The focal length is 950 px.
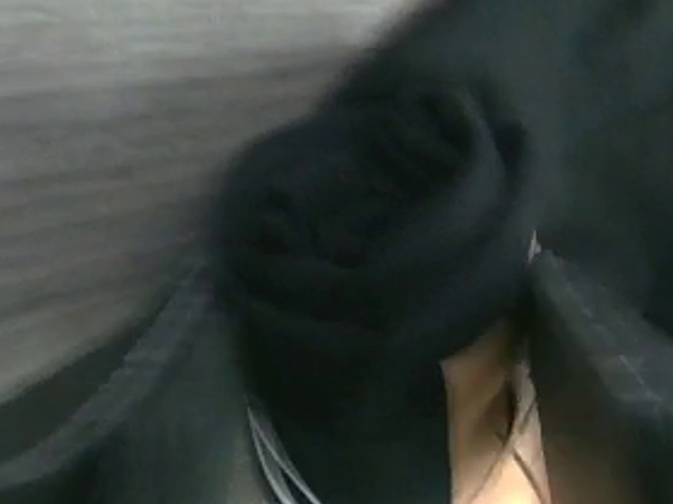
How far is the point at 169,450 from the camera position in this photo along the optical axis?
95 mm

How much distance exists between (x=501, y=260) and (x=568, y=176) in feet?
0.232

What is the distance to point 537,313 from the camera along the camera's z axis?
0.128 m

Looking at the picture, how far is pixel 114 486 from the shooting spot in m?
0.078

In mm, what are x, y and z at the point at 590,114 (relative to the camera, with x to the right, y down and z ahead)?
(54, -29, 195)

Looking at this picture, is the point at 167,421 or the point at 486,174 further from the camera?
the point at 486,174

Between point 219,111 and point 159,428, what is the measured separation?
64 millimetres

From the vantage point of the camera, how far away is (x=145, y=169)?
5.44 inches

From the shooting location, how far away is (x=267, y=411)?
5.54 inches

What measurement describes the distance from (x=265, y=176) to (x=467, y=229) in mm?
32

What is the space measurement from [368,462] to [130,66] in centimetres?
6.5

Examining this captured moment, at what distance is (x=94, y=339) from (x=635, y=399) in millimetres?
85

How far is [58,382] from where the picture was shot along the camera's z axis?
0.095 metres

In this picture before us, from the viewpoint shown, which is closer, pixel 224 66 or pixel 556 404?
pixel 556 404

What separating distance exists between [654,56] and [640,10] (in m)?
0.013

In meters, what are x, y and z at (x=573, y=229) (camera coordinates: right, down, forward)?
(0.051, -0.005, 0.200)

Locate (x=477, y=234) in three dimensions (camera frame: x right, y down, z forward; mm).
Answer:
(20, -3, 131)

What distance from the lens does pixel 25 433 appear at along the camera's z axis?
0.264ft

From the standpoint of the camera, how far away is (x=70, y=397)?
3.55 inches

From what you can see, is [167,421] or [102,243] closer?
[167,421]

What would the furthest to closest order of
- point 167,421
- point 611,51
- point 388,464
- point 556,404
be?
point 611,51
point 388,464
point 556,404
point 167,421

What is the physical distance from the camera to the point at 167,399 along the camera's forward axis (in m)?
0.094

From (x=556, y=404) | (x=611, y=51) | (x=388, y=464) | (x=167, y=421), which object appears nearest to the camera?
(x=167, y=421)
